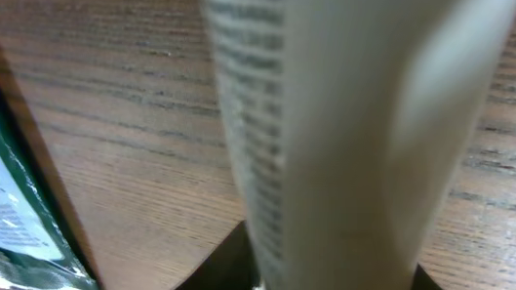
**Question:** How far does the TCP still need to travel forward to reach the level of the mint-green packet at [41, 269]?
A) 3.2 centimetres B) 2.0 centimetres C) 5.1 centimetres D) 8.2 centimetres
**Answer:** C) 5.1 centimetres

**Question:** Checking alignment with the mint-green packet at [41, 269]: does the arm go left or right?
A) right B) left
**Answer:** B) left

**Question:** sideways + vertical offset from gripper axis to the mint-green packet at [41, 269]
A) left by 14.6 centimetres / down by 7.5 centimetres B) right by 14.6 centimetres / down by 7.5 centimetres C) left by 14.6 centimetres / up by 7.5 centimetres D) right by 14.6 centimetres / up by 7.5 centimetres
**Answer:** A) left by 14.6 centimetres / down by 7.5 centimetres

